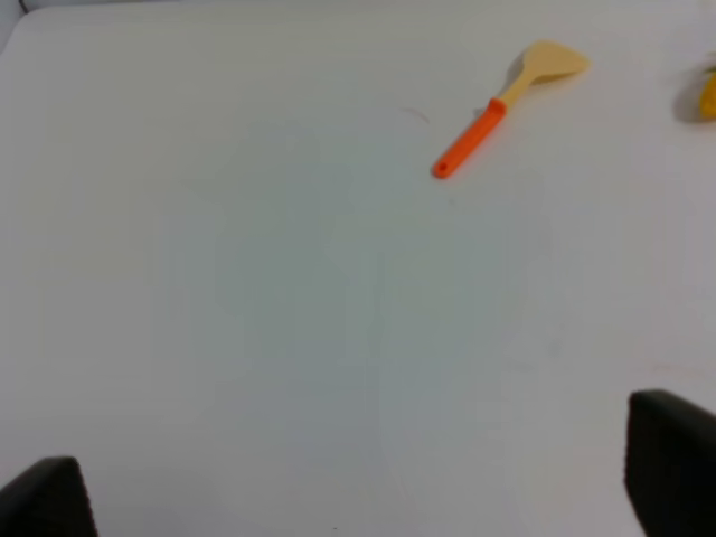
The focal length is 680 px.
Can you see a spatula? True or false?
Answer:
true
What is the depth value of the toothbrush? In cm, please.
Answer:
can't see any toothbrush
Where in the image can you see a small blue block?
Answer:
small blue block not found
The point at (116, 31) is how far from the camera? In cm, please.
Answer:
about 63.8 centimetres
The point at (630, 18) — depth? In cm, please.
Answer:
about 60.1 centimetres
